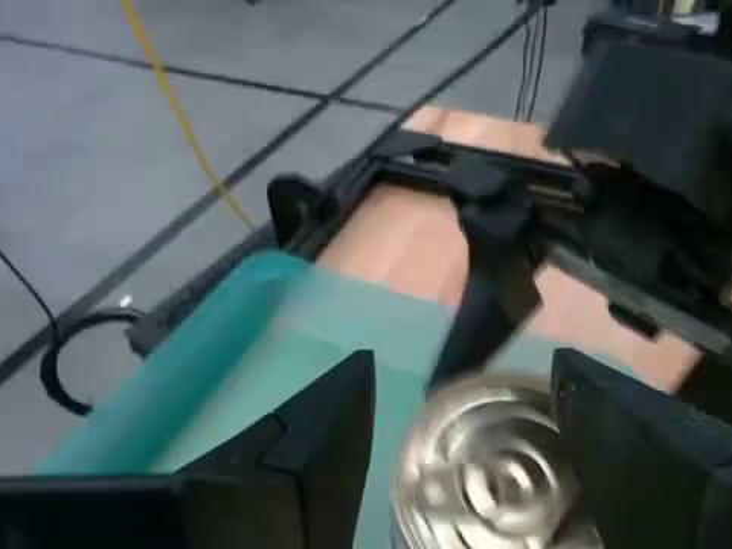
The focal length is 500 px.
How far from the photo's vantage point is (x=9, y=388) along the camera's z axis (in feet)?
4.678

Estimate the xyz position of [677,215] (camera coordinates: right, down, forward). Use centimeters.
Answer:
(9.7, -1.8, 14.4)

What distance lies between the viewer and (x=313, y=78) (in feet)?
8.294

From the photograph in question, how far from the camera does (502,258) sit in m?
0.181

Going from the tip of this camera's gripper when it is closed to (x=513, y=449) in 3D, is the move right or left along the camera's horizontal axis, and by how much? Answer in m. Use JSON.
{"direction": "right", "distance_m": 0.026}

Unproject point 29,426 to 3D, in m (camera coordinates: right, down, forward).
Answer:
(-0.847, 0.386, 1.334)

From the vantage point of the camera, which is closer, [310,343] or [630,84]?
[630,84]

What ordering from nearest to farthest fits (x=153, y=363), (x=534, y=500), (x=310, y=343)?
(x=534, y=500) → (x=153, y=363) → (x=310, y=343)

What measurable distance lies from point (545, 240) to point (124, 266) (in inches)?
68.63

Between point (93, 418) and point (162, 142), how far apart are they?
7.285 feet

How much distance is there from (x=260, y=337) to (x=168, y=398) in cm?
6.9

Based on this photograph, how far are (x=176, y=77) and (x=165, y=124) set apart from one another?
484 mm

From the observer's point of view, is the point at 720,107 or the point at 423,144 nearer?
the point at 720,107

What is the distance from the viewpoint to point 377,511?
0.257m

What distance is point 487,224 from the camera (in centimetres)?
18.2

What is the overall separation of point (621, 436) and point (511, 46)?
9.429 ft

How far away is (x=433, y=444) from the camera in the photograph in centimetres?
16.0

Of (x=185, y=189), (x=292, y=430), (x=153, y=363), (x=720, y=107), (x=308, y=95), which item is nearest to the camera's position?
(x=292, y=430)

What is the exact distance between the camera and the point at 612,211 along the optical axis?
0.158 m

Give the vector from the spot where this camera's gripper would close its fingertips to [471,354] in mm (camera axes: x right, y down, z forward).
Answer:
(19, 10, 77)

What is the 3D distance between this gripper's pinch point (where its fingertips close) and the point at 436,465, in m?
0.063

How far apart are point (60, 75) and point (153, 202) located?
142.6cm

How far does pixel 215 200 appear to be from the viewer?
1.926 meters

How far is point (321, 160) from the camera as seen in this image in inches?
80.20

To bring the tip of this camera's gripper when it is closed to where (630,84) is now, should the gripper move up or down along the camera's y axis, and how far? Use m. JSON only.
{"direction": "up", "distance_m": 0.070}

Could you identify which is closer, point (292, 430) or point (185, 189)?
point (292, 430)

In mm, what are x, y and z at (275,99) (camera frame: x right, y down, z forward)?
(-426, -836, 2429)
